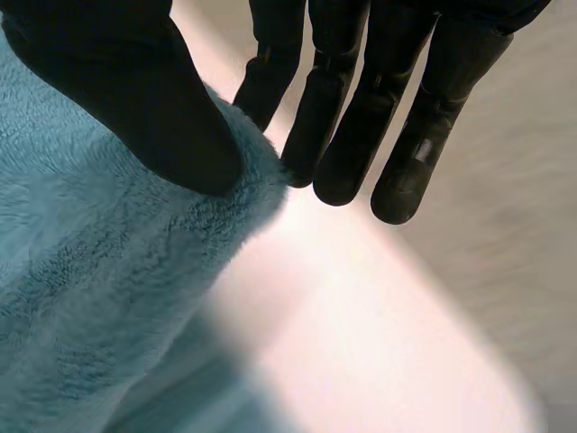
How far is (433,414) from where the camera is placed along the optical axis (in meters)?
0.437

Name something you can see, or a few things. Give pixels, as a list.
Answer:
- fluffy cloth [99,298]

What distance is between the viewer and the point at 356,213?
1.799ft

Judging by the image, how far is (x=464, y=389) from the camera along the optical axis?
483 millimetres

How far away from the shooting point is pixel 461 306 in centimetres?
56.9

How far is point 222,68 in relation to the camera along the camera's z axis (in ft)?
2.006

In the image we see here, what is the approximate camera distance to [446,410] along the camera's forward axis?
0.449 m

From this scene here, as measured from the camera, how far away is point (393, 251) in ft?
1.806
